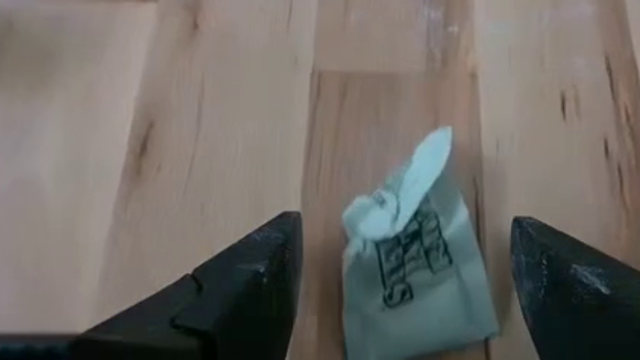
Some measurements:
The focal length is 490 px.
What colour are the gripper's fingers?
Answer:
Black
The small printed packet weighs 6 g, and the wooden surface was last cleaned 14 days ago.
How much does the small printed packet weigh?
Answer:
The small printed packet weighs 6 g.
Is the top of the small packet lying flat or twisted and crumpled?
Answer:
The top of the packet is twisted and crumpled.
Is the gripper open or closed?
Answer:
The gripper is open.
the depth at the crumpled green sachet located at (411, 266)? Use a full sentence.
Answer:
Along the camera's viewing axis, the crumpled green sachet located at (411, 266) is 10.9 cm out.
